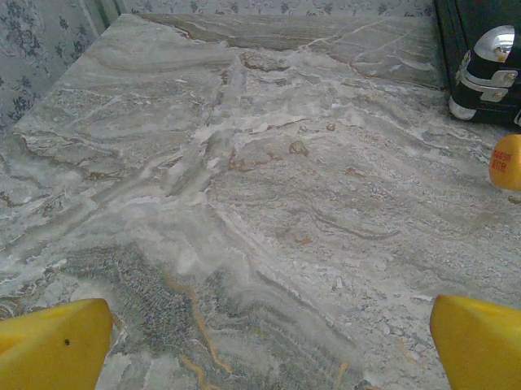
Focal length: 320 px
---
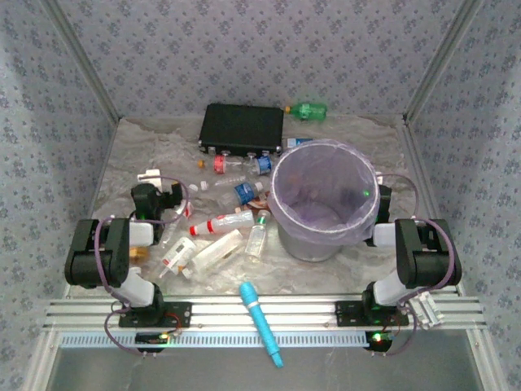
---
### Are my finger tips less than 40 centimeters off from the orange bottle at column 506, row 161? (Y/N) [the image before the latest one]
Y.

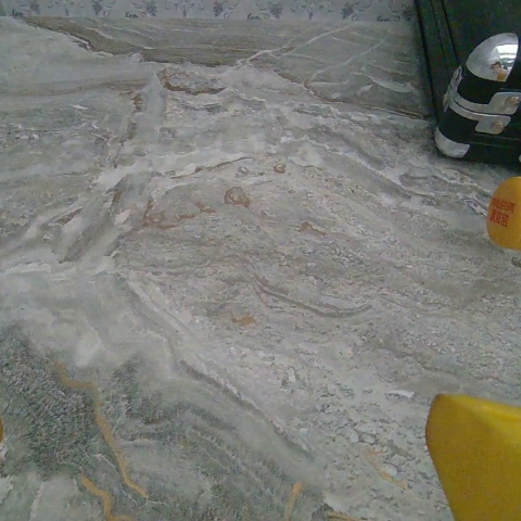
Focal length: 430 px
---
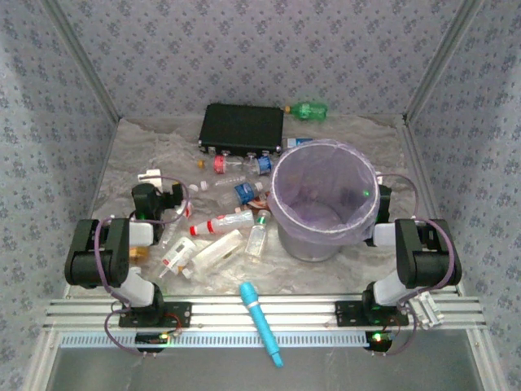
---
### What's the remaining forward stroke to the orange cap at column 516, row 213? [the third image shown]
9.1 centimeters.

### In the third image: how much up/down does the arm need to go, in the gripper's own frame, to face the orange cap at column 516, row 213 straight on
Up by 1.7 centimeters.

